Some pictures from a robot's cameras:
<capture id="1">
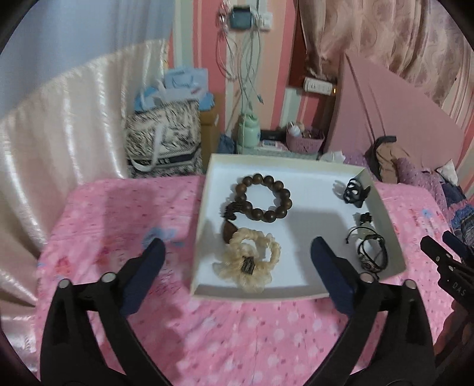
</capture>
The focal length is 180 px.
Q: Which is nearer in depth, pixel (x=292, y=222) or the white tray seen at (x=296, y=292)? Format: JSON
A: {"answer": "white tray seen at (x=296, y=292)"}
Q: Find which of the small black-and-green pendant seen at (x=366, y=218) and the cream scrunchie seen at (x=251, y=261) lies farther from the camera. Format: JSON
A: {"answer": "small black-and-green pendant"}
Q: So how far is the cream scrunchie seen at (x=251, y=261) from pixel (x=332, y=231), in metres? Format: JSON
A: {"answer_m": 0.149}
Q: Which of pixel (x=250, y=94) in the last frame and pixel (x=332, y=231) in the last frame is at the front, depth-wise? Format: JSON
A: {"answer": "pixel (x=332, y=231) in the last frame"}
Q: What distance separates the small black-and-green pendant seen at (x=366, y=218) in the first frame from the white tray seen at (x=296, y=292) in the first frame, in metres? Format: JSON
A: {"answer_m": 0.183}
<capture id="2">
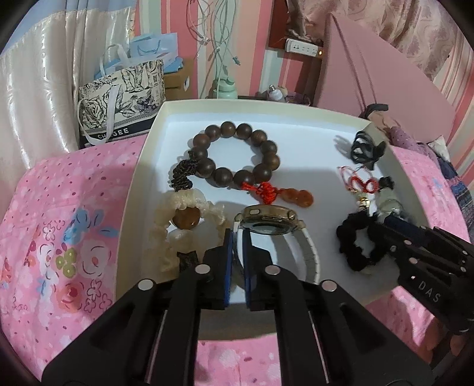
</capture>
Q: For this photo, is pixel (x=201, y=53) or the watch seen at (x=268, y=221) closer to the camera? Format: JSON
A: {"answer": "watch seen at (x=268, y=221)"}
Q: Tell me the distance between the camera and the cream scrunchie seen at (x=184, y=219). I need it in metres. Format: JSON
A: {"answer_m": 0.139}
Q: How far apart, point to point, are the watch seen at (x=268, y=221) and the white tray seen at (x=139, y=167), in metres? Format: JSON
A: {"answer_m": 0.115}
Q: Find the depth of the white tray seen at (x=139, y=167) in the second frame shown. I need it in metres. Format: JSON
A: {"answer_m": 0.143}
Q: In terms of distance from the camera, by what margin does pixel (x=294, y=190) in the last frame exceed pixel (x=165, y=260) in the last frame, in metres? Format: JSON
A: {"answer_m": 0.051}
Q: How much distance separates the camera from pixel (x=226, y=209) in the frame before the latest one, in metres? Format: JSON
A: {"answer_m": 0.273}
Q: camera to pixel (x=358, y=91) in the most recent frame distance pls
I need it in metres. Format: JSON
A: {"answer_m": 0.647}
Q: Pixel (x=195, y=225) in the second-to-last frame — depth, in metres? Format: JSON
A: {"answer_m": 0.263}
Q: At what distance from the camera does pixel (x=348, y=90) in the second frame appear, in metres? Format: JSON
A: {"answer_m": 0.645}
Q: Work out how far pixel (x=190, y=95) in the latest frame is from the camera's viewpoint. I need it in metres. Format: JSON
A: {"answer_m": 0.725}
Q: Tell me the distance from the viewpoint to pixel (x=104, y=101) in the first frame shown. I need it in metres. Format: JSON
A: {"answer_m": 0.266}
